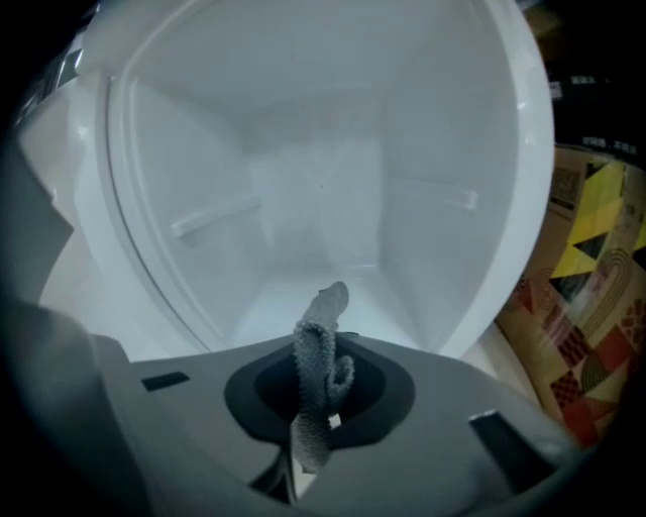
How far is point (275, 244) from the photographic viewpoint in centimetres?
23.8

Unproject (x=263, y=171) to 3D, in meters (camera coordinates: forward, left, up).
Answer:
(0.190, 0.087, 0.121)

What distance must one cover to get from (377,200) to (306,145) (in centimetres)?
12.3

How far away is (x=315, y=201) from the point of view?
0.686 feet

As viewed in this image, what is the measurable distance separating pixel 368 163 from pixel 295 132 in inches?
4.20

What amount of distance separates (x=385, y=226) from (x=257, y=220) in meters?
0.19

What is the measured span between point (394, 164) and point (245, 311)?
0.931 feet

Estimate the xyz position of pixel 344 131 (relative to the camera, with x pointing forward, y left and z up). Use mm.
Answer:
(165, -25, 163)

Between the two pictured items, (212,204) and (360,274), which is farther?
(360,274)

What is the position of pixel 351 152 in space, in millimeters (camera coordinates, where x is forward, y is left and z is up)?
(178, -35, 138)

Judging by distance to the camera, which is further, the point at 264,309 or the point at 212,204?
the point at 264,309

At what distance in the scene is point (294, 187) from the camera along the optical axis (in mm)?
201

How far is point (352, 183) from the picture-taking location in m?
0.20

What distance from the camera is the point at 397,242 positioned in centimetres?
19.9

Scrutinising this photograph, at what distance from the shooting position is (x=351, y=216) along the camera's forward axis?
0.22m

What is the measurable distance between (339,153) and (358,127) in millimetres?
44

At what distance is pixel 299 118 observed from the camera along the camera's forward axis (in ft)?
0.52

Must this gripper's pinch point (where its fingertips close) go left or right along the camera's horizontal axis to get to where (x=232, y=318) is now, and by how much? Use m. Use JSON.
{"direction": "left", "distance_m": 0.112}

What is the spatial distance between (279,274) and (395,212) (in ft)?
0.67

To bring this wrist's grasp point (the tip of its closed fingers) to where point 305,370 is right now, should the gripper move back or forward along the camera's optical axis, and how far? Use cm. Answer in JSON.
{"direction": "back", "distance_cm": 2.7}

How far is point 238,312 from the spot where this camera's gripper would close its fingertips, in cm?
13.4

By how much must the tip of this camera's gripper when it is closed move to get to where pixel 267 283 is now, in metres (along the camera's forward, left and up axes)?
(0.131, 0.087, 0.010)

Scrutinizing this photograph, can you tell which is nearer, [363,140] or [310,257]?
[363,140]

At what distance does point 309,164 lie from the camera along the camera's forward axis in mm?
187

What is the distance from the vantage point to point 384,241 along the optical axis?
0.23 metres
